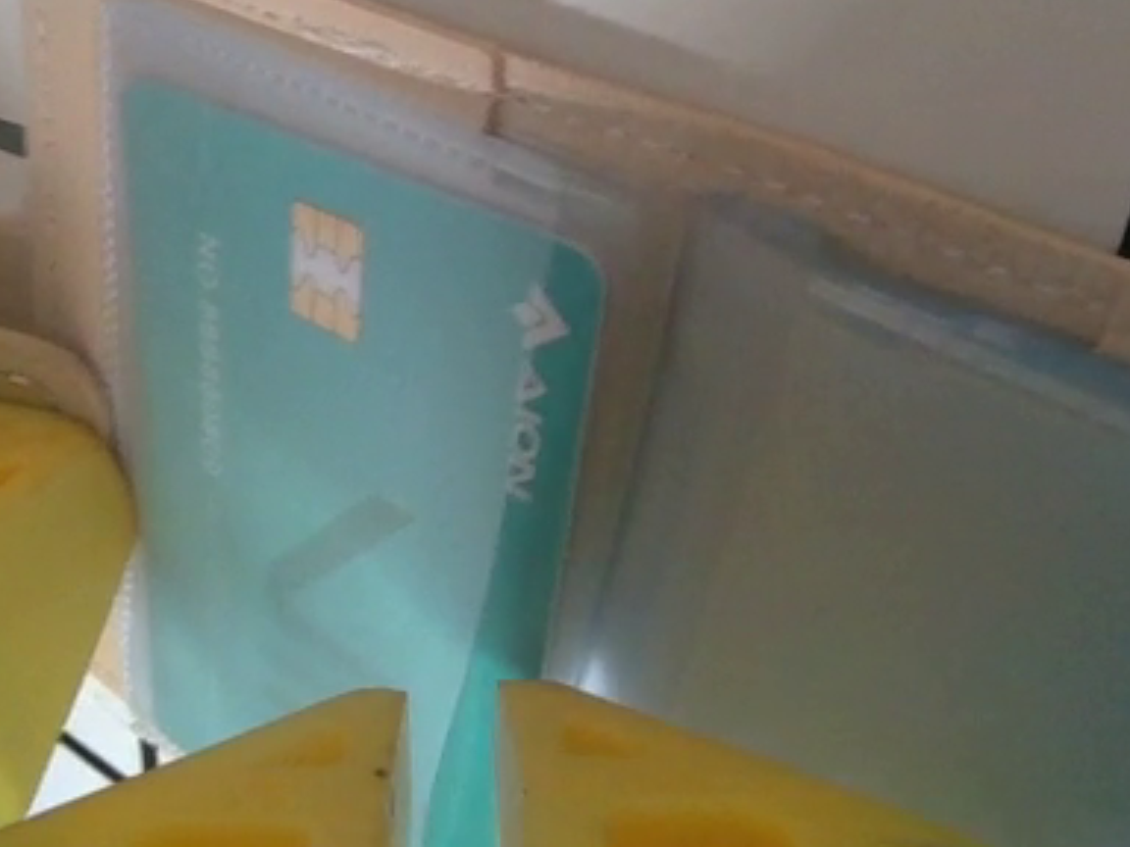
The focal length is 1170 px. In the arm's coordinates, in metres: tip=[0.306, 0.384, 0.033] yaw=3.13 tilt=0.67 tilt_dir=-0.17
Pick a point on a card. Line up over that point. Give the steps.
Card: pixel (357, 451)
Where the gripper would land: (528, 675)
Offset right in the image ≈ -0.018 m
Offset up in the image ≈ 0.016 m
Image right, in the arm's axes = (cos(yaw), sin(yaw)) = (cos(3.13), sin(3.13)) = (-1.000, 0.012)
Image up, in the arm's axes = (-sin(yaw), cos(yaw)) = (-0.012, -1.000)
Move = offset right × image right + offset up × image up = -0.018 × (-1.000, 0.012) + 0.016 × (-0.012, -1.000) = (0.018, -0.016) m
Goal = tip + move = (0.306, 0.384) + (0.018, -0.016) = (0.324, 0.368) m
Distance to move = √(0.018² + (-0.016)²) = 0.024 m
Lined up before moving (within 0.02 m)? 0.024 ≥ 0.02, so no
